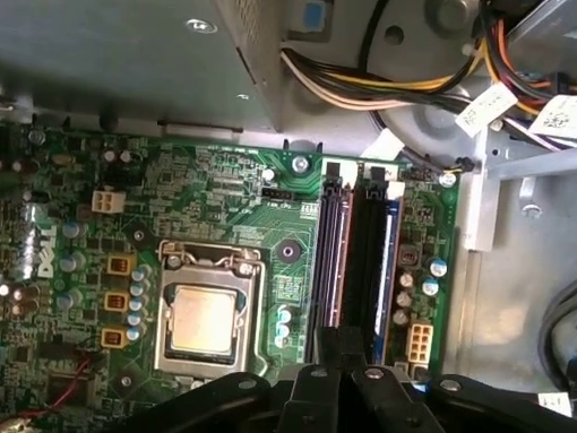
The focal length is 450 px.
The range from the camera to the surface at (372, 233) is 8.0 inches.
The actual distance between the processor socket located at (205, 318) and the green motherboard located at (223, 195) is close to 2.4 inches.
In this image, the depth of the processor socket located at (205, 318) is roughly 8.7 inches.
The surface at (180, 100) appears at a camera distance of 6.8 inches.
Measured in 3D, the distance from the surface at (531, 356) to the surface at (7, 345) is 10.9 inches.
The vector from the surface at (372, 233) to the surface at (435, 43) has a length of 4.2 inches.
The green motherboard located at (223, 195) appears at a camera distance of 8.8 inches.
